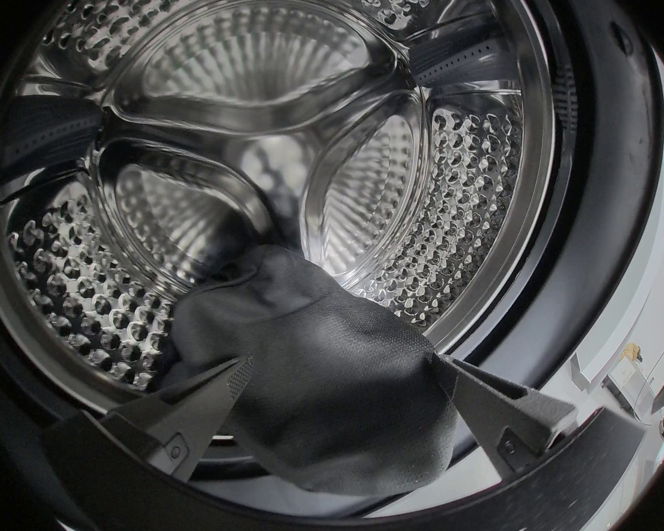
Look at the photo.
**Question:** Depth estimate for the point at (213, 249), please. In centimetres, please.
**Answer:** 24.7 centimetres

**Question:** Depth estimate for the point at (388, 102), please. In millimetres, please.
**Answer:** 208 millimetres

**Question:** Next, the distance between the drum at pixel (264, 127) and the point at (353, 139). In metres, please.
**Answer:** 0.116 metres

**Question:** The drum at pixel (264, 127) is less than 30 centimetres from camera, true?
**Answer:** yes

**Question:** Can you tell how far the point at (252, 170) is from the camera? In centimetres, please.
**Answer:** 20.4 centimetres

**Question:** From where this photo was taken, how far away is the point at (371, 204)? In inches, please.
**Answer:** 12.3 inches

